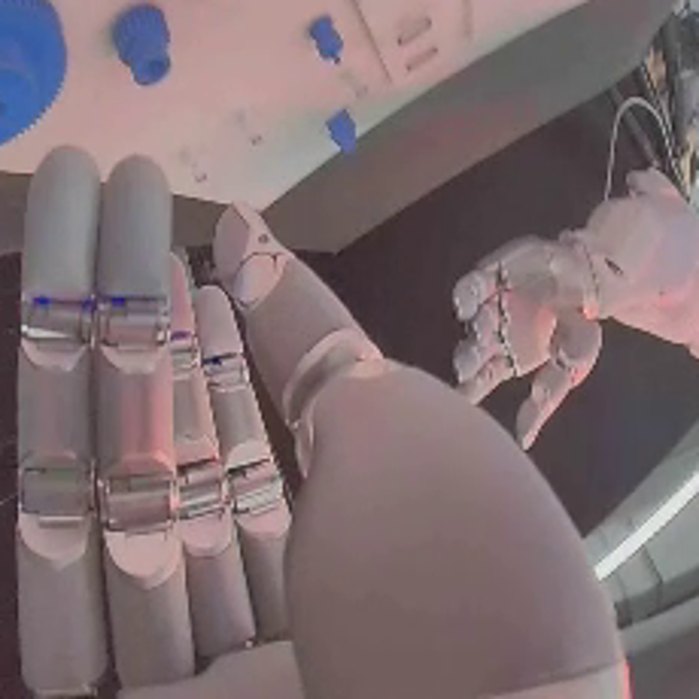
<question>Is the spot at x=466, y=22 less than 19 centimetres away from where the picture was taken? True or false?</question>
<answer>False.</answer>
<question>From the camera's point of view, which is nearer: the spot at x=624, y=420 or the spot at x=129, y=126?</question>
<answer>The spot at x=129, y=126.</answer>
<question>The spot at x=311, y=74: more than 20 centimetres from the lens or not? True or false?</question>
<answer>True.</answer>
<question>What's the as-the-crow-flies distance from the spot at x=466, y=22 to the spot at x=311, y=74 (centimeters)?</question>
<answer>11.6 centimetres.</answer>
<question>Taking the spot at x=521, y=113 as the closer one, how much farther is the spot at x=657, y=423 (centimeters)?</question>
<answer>75.5 centimetres.</answer>
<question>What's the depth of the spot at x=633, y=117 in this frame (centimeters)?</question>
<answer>66.7 centimetres.</answer>
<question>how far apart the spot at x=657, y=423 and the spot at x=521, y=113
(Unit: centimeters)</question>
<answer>128.9 centimetres.</answer>
